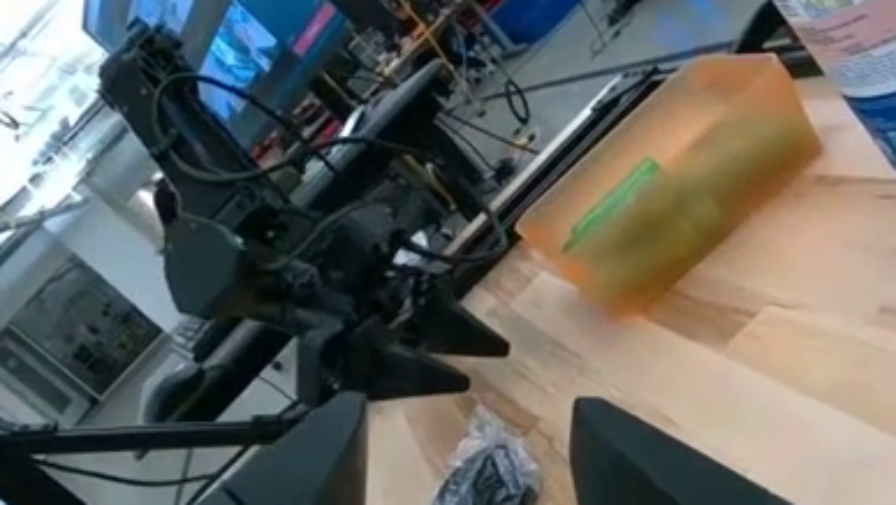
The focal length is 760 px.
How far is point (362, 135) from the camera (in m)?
1.21
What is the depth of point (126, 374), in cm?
503.1
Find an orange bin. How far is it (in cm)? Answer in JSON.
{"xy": [674, 179], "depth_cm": 46.3}
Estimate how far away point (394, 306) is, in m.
0.56
